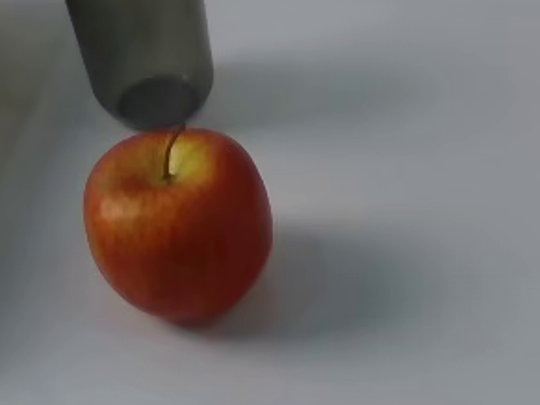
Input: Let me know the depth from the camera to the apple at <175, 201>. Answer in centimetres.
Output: about 44.1 centimetres
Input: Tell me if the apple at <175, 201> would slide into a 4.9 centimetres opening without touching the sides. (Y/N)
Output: N
